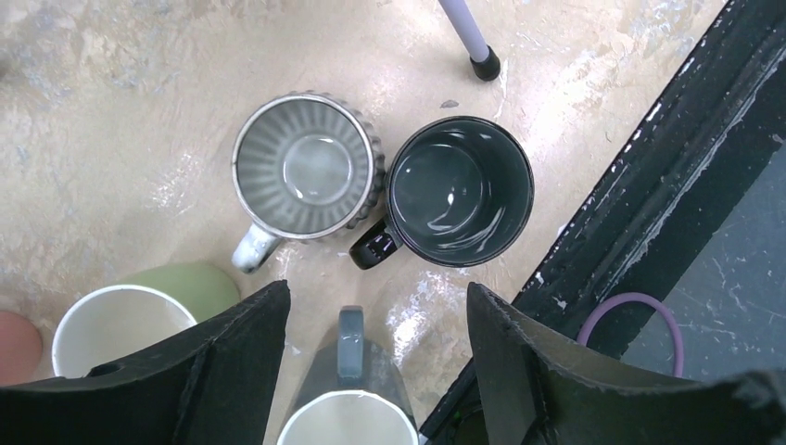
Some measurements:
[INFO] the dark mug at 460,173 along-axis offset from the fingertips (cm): 15.9
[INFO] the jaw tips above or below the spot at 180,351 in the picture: above
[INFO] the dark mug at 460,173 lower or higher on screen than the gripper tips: higher
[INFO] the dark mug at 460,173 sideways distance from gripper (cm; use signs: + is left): -5.7
